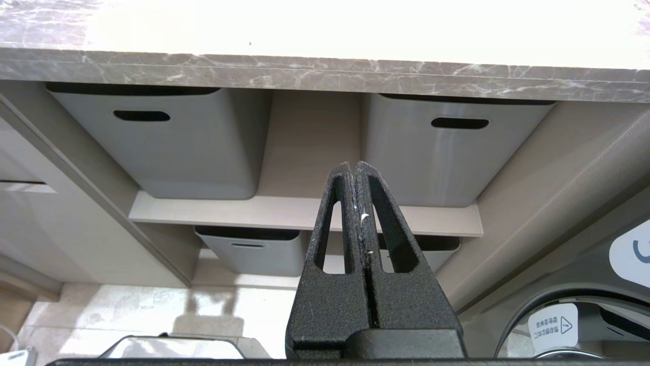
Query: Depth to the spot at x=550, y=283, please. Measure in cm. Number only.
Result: 45.7
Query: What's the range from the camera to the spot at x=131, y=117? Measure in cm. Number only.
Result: 47.4
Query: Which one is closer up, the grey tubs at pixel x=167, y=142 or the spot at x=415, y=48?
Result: spot at x=415, y=48
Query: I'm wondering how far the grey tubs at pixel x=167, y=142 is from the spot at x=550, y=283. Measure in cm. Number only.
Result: 59.6
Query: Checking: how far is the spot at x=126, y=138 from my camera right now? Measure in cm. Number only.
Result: 49.4
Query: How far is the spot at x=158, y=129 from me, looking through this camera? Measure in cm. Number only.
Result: 47.3
